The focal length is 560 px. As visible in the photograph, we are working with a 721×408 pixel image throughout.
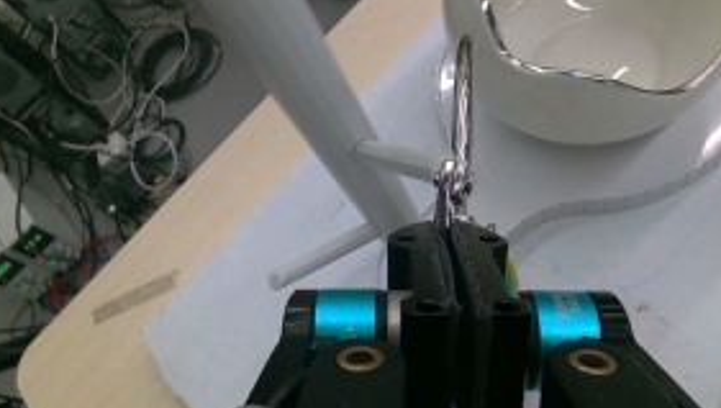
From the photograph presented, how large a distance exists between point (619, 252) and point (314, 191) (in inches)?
6.95

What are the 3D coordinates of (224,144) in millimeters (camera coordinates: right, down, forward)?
(-97, -42, 410)

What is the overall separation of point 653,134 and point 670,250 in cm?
6.0

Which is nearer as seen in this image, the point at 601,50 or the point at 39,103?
the point at 601,50

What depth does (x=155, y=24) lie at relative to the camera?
5.127 ft

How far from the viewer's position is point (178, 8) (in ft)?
5.101

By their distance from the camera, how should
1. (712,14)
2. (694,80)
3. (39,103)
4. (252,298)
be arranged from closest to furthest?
(694,80) < (712,14) < (252,298) < (39,103)

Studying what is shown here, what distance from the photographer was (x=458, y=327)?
8.1cm

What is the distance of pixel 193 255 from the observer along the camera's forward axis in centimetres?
37.2

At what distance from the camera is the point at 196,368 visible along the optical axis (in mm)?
315

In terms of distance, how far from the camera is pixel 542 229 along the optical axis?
28.6 cm

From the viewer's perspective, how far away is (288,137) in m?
0.389

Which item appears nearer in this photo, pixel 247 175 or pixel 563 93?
pixel 563 93

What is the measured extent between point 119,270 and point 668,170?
1.133 ft

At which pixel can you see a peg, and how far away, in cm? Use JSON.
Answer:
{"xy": [396, 157], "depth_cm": 16.2}

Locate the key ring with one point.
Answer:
[465,111]

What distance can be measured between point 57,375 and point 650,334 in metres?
0.356

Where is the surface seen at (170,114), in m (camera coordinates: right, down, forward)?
(-0.462, -0.217, 1.403)

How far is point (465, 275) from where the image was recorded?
0.092 meters
